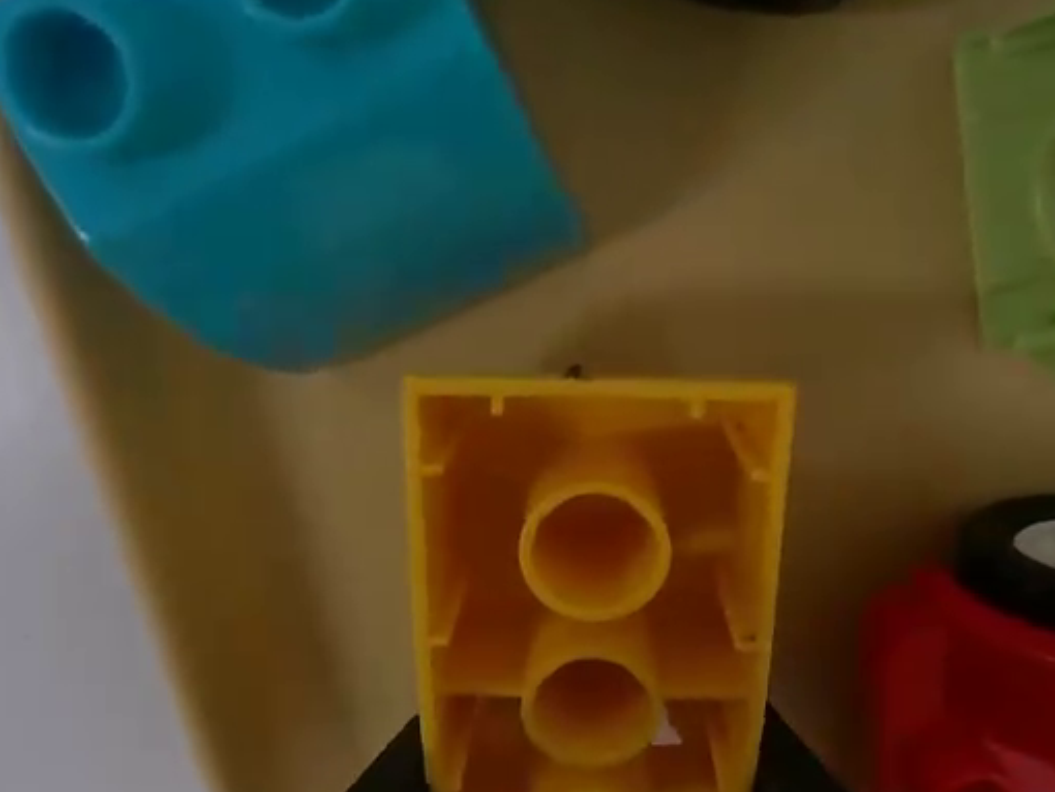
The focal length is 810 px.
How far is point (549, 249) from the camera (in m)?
0.076
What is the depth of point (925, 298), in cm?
8.9
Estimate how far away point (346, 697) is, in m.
0.104
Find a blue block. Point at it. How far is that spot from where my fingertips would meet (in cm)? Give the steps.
Where the fingertips would meet: pixel (590, 753), depth: about 9.5 cm
Blue block: pixel (286, 143), depth: about 5.6 cm
Ahead = object depth - fingertip depth = 5.6 - 9.5 = -3.9 cm
Right of the fingertips: about -2.1 cm
Down from the fingertips: about -5.7 cm
Total distance = sqrt(ahead^2 + right^2 + down^2) = sqrt((-3.9)^2 + (-2.1)^2 + (-5.7)^2) = 7.2 cm
